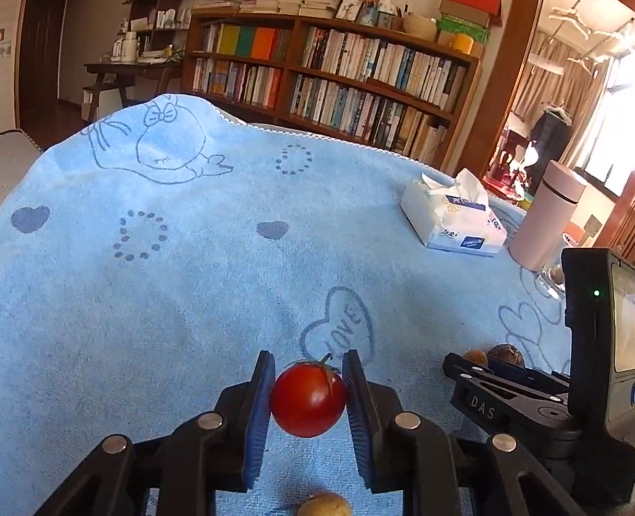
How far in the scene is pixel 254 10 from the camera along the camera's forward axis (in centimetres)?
125.7

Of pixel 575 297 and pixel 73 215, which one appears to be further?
pixel 73 215

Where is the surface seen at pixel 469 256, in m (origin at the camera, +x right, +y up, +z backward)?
(0.190, 0.003, -0.371)

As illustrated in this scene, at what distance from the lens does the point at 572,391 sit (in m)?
0.10

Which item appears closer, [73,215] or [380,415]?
[380,415]

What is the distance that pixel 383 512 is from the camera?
0.445 feet

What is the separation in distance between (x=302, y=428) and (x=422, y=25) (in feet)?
4.54

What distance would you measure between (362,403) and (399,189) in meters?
0.40

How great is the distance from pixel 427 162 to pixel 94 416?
134.5 cm

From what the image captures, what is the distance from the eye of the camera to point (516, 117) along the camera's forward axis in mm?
3857

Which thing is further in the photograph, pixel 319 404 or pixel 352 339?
pixel 352 339

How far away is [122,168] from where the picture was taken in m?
0.27

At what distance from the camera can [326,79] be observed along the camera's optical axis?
1.33m

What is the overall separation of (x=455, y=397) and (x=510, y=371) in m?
0.09

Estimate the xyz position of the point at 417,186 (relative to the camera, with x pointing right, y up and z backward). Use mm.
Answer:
(126, 92, -386)

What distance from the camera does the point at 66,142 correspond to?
24.0 centimetres

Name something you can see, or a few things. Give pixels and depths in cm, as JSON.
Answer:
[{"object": "red cherry tomato", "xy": [308, 399], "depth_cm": 10.2}, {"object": "small tan fruit", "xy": [323, 514], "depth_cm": 11.3}]

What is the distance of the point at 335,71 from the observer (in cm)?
129.4
